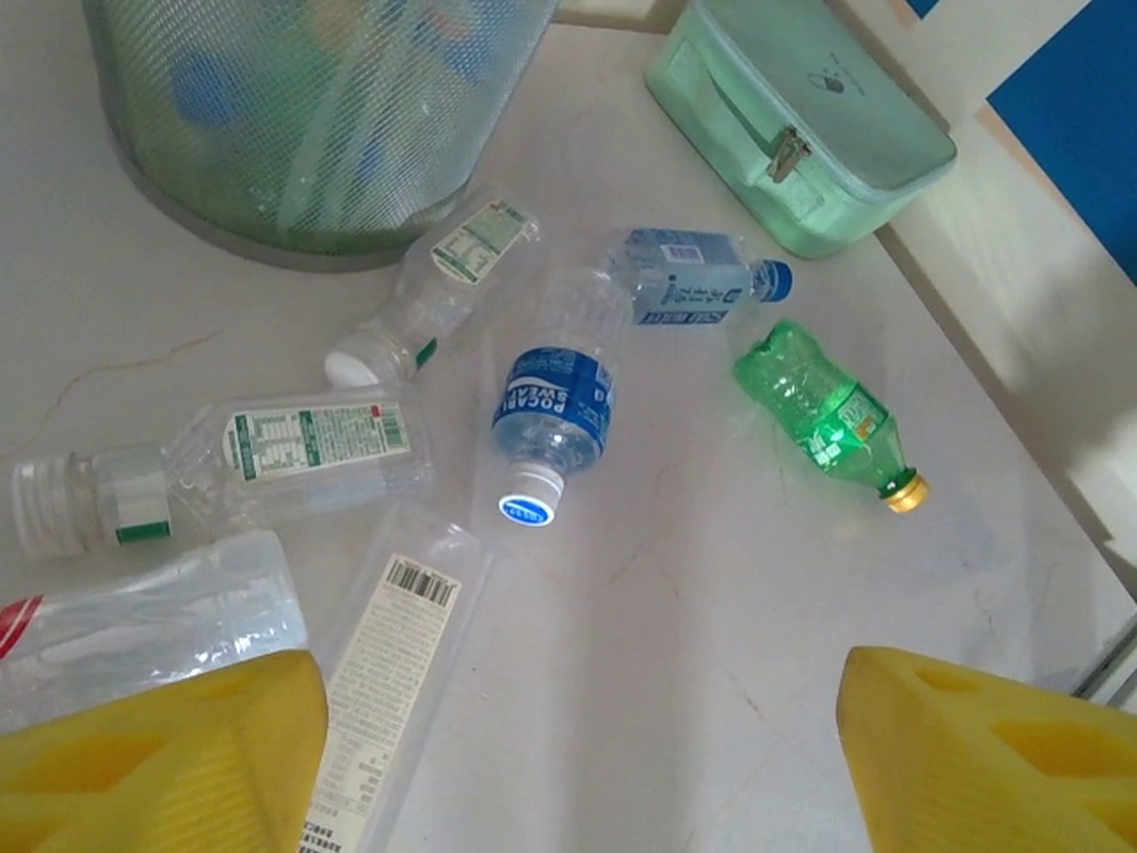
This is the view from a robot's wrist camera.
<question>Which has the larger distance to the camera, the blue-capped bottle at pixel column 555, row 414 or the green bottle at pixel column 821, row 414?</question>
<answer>The green bottle.</answer>
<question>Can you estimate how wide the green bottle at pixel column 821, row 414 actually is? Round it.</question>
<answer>About 6 centimetres.</answer>
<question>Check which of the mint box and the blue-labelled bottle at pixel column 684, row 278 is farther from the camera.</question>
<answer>The mint box.</answer>
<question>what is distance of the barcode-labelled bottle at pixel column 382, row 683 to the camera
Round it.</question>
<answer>About 27 centimetres.</answer>
